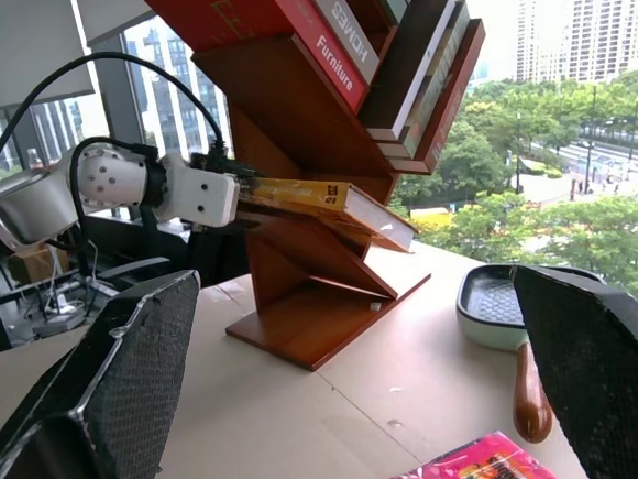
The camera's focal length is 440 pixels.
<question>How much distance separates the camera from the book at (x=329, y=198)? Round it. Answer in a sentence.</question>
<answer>The book at (x=329, y=198) lies at roughly 35 centimetres from the camera.</answer>
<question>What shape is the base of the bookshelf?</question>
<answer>Flat and rectangular</answer>
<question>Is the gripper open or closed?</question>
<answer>The gripper is open.</answer>
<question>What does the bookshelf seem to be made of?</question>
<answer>Reddish-brown wood</answer>
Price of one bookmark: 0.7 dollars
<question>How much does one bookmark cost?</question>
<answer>0.7 dollars</answer>
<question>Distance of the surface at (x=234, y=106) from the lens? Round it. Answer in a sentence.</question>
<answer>Seen from the camera, the surface at (x=234, y=106) lies at a depth of 44 centimetres.</answer>
